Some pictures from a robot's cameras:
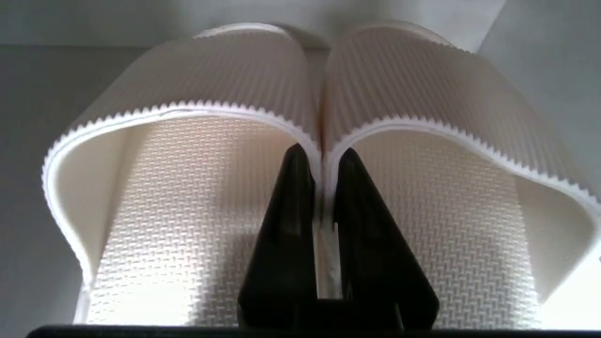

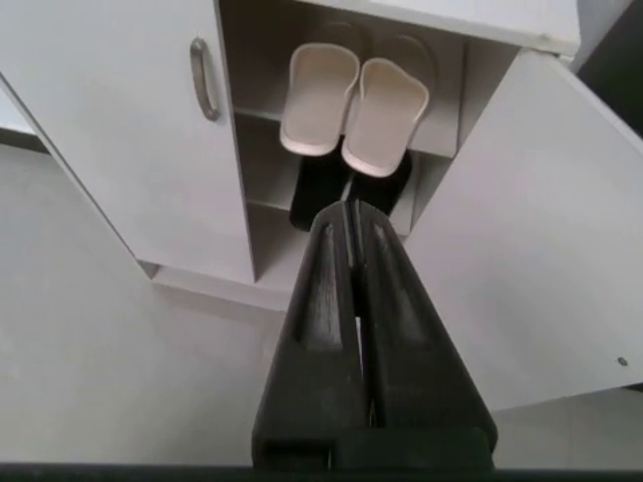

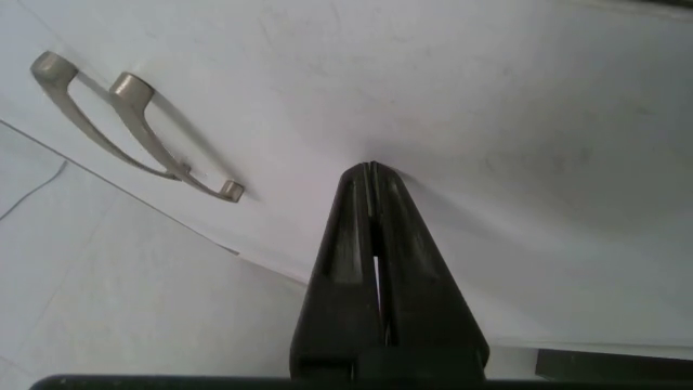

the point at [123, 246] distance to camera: 893 mm
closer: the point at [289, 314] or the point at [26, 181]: The point at [289, 314]
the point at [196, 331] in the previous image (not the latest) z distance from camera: 980 mm
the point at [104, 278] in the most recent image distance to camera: 864 mm
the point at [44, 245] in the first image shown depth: 190 mm
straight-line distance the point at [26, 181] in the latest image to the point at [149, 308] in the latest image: 606 mm
